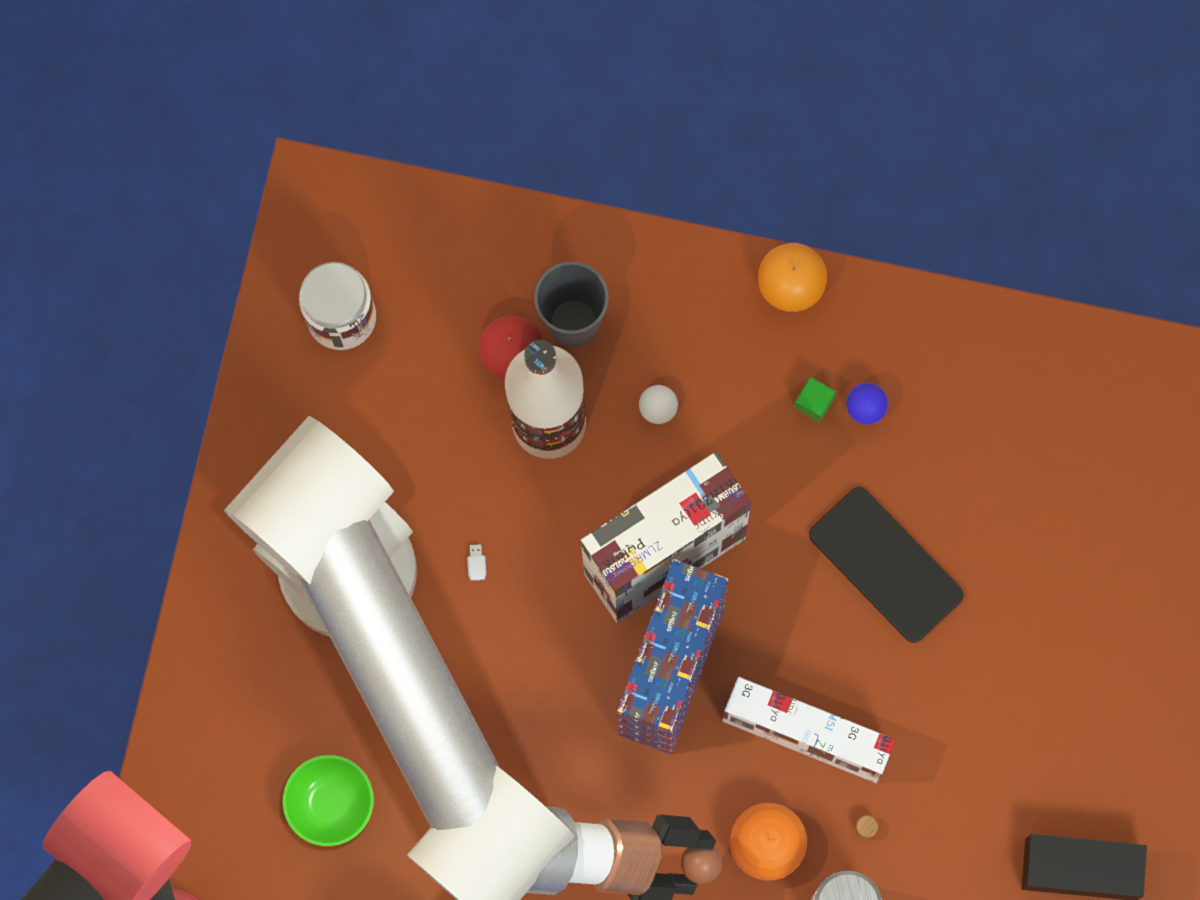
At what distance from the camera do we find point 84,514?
168.41 inches

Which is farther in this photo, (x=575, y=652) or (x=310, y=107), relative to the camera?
(x=310, y=107)

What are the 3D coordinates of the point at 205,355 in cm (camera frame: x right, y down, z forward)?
(-50.6, -12.1, 431.8)

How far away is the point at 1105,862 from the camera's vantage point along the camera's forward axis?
330.6 cm

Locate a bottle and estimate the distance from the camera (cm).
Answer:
[546,400], 324.4 cm

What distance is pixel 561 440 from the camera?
337.8 centimetres

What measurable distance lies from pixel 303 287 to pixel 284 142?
0.691 ft

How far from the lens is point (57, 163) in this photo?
172.13 inches

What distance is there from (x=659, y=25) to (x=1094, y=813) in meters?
1.440

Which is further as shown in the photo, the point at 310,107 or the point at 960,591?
the point at 310,107

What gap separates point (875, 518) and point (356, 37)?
4.252ft

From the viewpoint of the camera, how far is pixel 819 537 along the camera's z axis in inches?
134.81

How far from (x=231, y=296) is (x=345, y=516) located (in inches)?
52.84

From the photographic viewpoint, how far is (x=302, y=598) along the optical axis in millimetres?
3392

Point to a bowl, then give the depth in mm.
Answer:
(328, 800), 3381 mm

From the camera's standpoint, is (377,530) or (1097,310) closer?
(377,530)

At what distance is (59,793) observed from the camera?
4206 mm

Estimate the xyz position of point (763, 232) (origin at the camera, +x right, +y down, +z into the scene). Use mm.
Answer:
(211, -281, 4340)

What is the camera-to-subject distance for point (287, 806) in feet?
11.017
